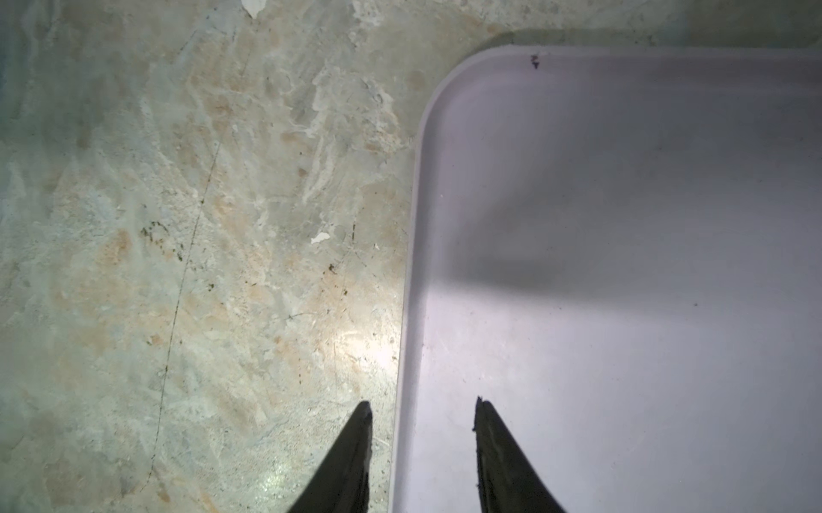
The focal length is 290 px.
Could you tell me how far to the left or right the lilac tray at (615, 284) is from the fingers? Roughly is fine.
right: 3 inches

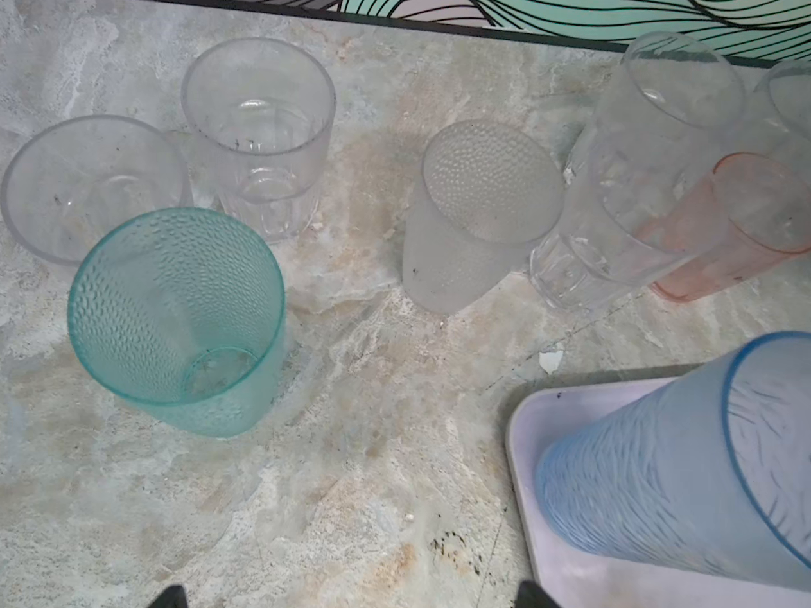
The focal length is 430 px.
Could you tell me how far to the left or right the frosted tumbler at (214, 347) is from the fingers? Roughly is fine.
left: 3 inches

